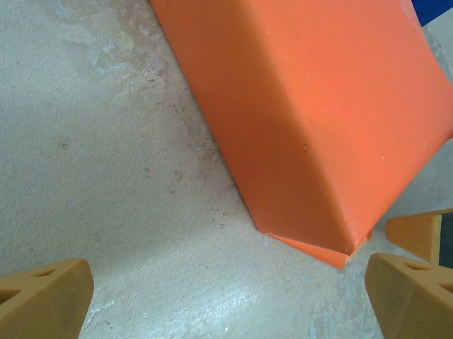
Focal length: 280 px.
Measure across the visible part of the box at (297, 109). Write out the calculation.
Physical span: about 15.7 cm
Edge pixels: (218, 147), (429, 47)
Span in the image = sqrt((429 - 218)^2 + (147 - 47)^2) = 233 px
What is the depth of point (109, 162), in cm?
14.1
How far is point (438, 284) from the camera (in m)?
0.069
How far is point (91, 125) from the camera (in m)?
0.139
